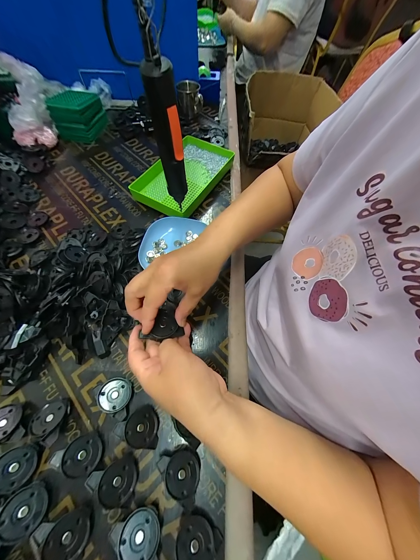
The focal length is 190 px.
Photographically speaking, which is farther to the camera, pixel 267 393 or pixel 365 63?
pixel 365 63

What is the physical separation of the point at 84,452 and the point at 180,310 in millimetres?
216

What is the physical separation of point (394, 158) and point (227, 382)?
1.050 feet

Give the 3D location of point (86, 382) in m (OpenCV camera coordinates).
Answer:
(-0.188, 0.155, 0.295)

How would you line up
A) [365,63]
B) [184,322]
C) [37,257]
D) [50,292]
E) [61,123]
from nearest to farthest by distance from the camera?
[184,322], [50,292], [37,257], [61,123], [365,63]

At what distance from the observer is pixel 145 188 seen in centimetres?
47.1

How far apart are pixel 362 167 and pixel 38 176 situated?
671 mm

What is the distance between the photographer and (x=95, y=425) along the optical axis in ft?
0.888

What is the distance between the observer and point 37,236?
0.407 meters

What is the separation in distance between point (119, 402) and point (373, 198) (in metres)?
0.374

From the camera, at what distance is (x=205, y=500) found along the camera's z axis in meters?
0.245

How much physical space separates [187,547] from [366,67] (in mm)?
1207

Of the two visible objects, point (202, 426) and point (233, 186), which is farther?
point (233, 186)

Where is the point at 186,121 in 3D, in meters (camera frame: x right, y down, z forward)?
(-0.077, -0.513, 0.629)

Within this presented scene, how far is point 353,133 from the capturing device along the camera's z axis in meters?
0.196

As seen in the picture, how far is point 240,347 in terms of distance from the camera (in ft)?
1.028

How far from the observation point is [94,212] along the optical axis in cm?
45.2

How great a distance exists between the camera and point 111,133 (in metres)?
0.584

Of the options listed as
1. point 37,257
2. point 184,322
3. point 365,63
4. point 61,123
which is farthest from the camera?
point 365,63

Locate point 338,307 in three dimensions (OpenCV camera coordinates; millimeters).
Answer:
(124, 26, 187)

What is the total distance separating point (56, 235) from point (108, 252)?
132 mm

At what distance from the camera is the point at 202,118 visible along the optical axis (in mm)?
634

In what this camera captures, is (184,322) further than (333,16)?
No
